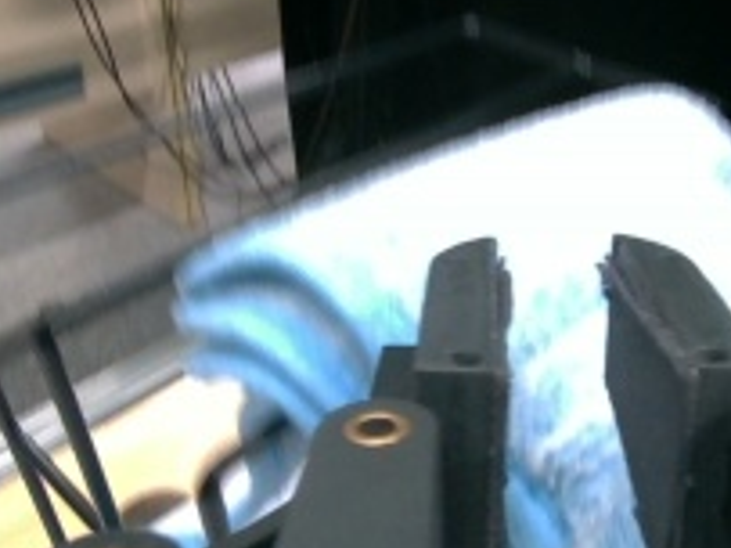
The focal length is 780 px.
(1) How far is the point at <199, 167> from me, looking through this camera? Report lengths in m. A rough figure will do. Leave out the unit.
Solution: 1.7
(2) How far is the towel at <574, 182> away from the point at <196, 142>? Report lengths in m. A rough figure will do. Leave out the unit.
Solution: 1.5
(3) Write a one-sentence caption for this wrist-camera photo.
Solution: A robot gripper's dark jaws reach toward a folded blue and white cloth.
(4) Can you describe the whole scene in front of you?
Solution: My dark gripper jaws are in the foreground, in front of a folded, fuzzy blue and white cloth. Dark bars or wires are visible at the lower left, above a light tan surface. The background is blurry, with hanging cables on the left and a black area at the top right.
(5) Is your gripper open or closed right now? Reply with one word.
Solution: Open
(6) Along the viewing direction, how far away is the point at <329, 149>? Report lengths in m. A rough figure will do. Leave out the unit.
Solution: 1.6
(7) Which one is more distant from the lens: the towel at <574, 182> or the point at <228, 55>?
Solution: point at <228, 55>
